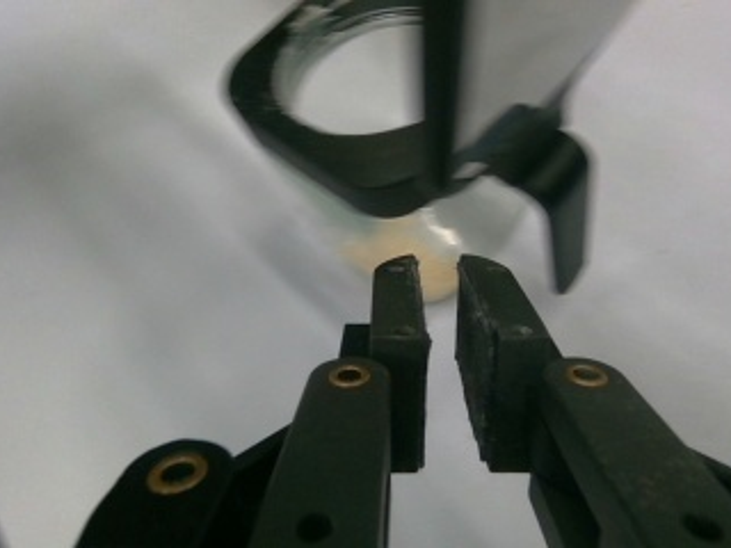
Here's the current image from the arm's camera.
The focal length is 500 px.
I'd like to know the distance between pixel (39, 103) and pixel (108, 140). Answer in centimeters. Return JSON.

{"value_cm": 6.6}

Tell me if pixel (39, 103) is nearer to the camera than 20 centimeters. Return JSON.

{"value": false}

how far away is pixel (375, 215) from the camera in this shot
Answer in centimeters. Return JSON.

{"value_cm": 12.0}

